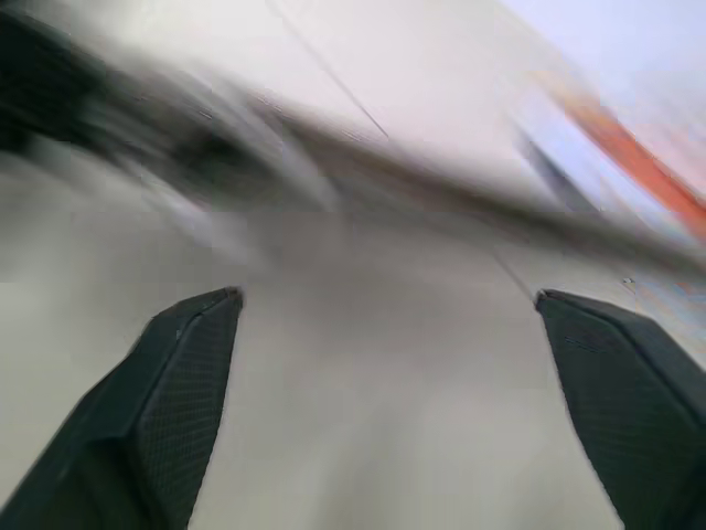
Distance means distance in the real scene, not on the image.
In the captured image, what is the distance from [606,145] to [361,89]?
0.612 ft

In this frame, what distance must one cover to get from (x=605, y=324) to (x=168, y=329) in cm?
7.3

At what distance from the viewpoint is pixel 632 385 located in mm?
67

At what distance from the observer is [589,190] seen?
1.023ft

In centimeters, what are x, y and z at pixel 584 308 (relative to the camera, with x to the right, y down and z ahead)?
(4.5, 0.8, 8.2)

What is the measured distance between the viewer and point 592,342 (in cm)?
7.8

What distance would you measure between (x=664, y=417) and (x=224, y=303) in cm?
7.6

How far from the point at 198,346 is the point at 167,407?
1.4 centimetres

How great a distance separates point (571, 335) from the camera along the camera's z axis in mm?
86

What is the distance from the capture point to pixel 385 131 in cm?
32.3

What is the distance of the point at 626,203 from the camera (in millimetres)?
299

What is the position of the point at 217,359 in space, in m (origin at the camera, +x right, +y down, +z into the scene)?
(-0.025, 0.018, 0.083)

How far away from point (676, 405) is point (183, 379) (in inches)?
2.77

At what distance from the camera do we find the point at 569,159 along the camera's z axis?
0.320 metres

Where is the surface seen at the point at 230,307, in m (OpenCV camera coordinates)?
(-0.025, 0.009, 0.092)

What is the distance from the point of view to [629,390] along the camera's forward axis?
6.8cm

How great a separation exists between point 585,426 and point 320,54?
0.355m

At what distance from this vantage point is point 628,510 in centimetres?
6.8
